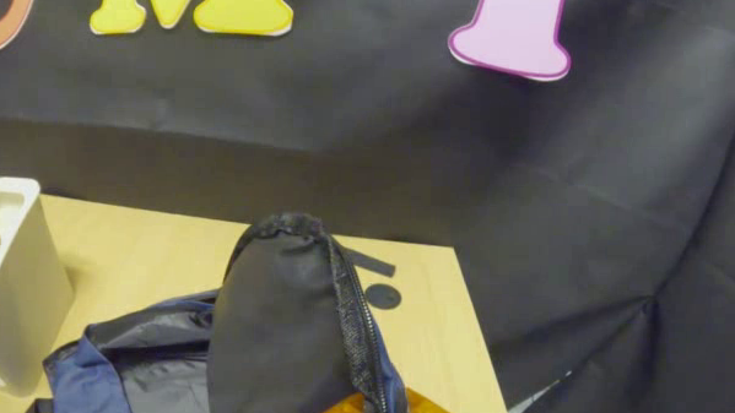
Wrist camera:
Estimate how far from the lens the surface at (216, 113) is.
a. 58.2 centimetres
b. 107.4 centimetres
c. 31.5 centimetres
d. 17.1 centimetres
a.
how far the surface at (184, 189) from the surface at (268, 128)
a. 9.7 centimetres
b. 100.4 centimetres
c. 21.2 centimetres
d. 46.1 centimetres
c.
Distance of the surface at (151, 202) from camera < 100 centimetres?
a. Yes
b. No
a.
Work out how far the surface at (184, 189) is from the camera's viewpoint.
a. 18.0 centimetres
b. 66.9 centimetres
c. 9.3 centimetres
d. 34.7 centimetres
b.
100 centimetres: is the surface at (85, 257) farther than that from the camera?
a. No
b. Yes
a.
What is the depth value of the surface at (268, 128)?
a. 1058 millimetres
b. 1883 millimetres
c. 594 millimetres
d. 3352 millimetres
c.
